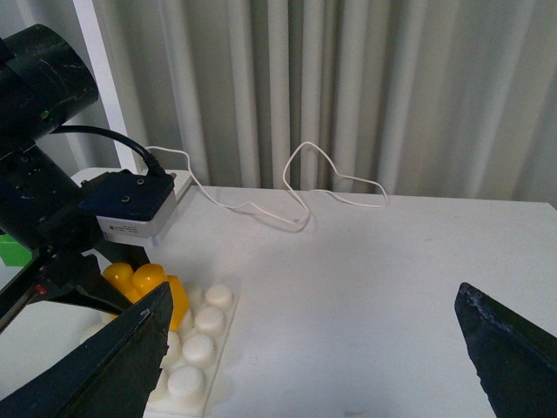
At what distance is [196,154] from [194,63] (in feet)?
0.494

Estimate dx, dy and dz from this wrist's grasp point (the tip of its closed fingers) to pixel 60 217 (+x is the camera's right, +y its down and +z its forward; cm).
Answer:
(-14.5, -2.0, 11.5)

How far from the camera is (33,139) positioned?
0.210 metres

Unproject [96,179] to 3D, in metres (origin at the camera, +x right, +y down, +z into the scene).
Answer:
(-0.130, -0.024, 0.246)

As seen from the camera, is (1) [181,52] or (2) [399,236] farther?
(1) [181,52]

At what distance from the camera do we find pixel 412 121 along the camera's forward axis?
1.766 ft

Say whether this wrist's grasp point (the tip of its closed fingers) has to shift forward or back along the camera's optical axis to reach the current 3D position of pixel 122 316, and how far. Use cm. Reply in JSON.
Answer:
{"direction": "back", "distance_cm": 1.8}

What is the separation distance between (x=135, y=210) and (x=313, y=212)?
344mm

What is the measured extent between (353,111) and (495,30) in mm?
211

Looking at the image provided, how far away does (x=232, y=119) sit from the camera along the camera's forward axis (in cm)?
60.0

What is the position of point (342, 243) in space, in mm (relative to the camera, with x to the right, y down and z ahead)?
(84, 40, 458)

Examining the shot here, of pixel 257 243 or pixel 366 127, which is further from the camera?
pixel 366 127

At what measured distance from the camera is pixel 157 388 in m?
0.267

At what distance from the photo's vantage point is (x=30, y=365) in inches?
12.17

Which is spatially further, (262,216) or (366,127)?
(366,127)

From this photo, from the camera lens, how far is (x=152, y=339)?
8.6 centimetres

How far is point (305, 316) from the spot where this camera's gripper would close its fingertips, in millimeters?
267

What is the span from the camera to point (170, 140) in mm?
639

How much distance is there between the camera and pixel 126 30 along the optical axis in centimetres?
54.1

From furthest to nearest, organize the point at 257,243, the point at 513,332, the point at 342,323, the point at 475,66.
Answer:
the point at 475,66, the point at 257,243, the point at 342,323, the point at 513,332

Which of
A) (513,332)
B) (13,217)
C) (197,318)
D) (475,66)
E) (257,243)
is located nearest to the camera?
(513,332)

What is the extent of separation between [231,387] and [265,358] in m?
0.039

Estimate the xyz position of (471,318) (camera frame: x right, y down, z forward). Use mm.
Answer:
(51, 28, 92)

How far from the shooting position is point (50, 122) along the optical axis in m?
0.210

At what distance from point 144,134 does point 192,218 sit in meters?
0.214

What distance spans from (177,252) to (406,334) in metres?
0.288

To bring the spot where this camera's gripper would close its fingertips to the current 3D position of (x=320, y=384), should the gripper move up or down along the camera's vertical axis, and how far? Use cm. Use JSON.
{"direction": "down", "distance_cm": 12.1}
